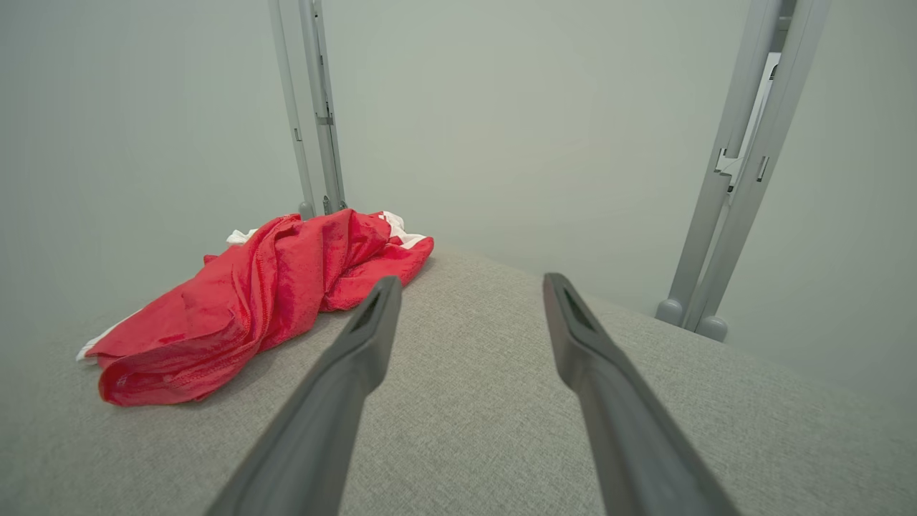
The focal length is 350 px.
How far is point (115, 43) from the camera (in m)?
0.671
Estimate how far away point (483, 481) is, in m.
0.198
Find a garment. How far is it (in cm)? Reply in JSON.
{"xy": [264, 294], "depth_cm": 30.2}
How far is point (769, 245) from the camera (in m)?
0.506
